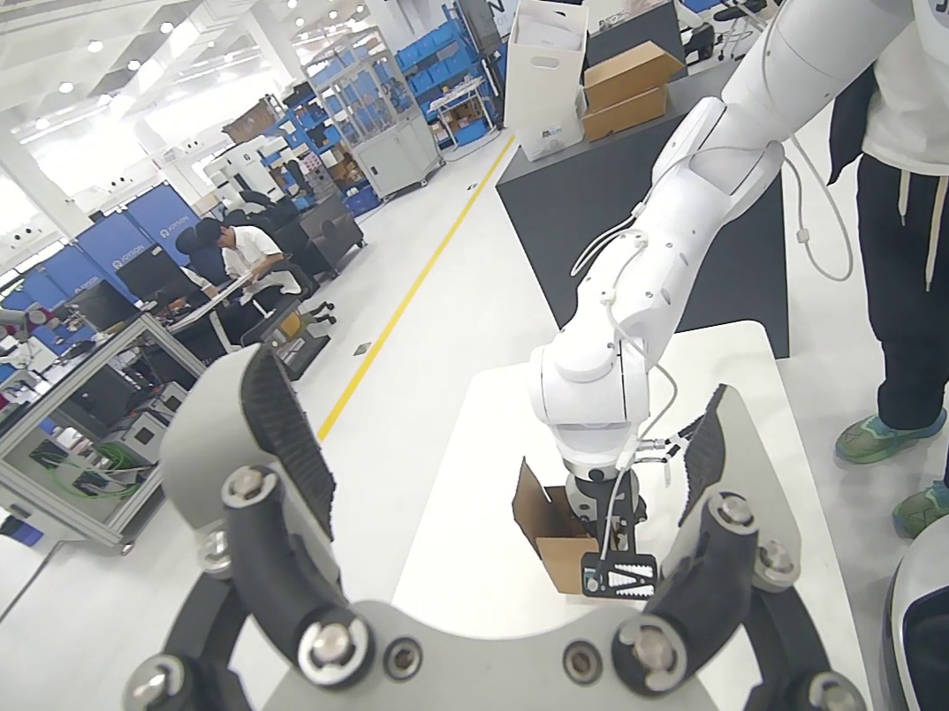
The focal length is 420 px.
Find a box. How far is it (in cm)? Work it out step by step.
Location: (641, 67)
Endpoints: (586, 92), (671, 56)
Size in pixels = sqrt((671 - 586)**2 + (92 - 56)**2) = 92 px
True size ~ 21.9 cm
Depth = focal length * true size / size in pixels = 420 * 21.9 / 92 = 100.0 cm
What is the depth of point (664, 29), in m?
3.25
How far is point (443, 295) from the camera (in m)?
3.05
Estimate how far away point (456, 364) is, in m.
2.33
